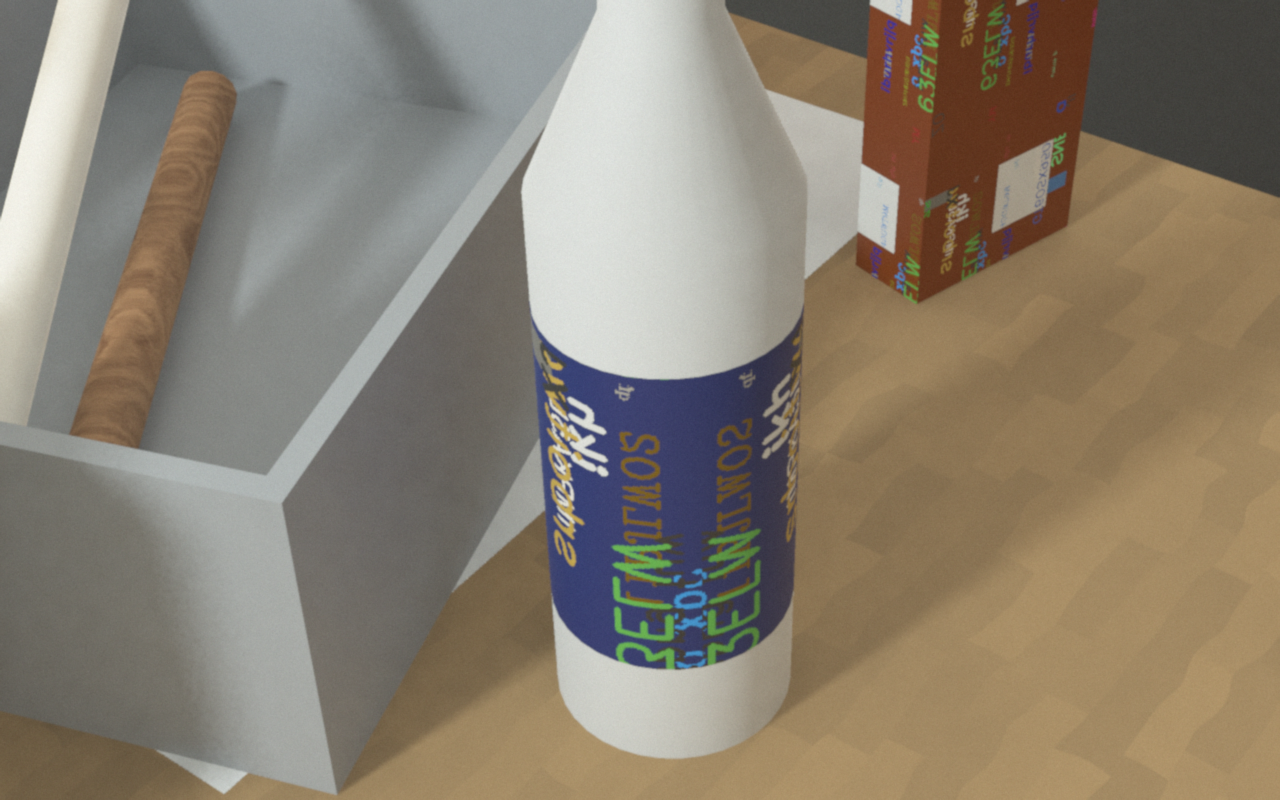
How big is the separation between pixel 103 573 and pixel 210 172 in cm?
32.0

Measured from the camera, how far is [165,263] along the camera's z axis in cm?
76.7

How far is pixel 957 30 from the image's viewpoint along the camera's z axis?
27.76 inches

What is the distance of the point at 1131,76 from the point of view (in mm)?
2313

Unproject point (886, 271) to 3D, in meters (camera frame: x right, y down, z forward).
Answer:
(0.101, -0.053, 0.783)

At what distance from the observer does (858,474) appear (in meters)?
0.696

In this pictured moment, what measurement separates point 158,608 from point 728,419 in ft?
0.586

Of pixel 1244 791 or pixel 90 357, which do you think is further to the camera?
pixel 90 357

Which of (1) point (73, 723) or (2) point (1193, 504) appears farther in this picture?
(2) point (1193, 504)

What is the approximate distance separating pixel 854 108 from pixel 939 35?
0.201 metres

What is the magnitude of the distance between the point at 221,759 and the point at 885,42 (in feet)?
1.179

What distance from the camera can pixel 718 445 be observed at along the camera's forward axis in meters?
0.517

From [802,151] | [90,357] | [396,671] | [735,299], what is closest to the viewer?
[735,299]

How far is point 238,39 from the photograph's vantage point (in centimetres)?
91.7

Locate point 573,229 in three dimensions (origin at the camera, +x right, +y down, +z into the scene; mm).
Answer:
(-17, -43, 483)

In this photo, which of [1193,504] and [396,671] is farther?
[1193,504]

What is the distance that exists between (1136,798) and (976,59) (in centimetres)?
28.9

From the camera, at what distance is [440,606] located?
64.4 cm

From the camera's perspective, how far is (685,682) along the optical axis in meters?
0.572

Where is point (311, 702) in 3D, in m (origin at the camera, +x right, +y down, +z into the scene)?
(-0.097, 0.089, 0.560)

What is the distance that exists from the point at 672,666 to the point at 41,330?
0.850 ft

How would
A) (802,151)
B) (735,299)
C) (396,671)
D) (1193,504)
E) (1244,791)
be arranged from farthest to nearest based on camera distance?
(802,151) > (1193,504) > (396,671) > (1244,791) > (735,299)

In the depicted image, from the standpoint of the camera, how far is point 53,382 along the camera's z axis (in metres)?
0.745
